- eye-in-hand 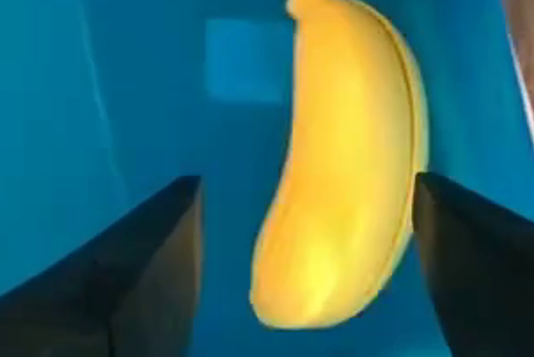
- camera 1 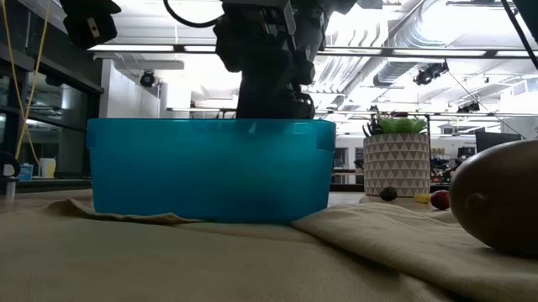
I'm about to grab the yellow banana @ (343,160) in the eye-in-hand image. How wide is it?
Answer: around 3.6 cm
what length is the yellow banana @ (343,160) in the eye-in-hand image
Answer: around 8.5 cm
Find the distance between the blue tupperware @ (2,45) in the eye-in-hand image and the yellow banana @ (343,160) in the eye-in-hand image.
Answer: around 9.7 cm
